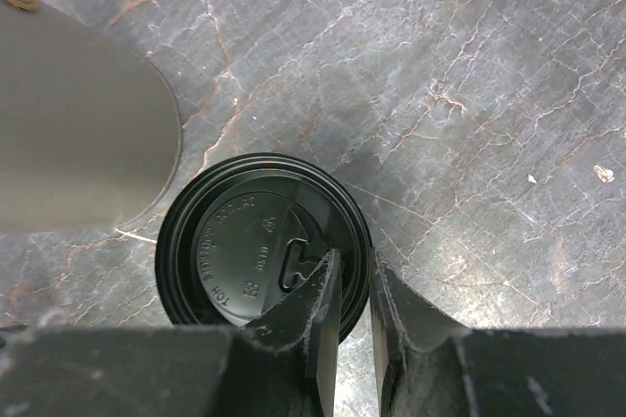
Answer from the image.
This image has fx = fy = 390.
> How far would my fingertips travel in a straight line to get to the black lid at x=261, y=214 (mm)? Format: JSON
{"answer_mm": 46}
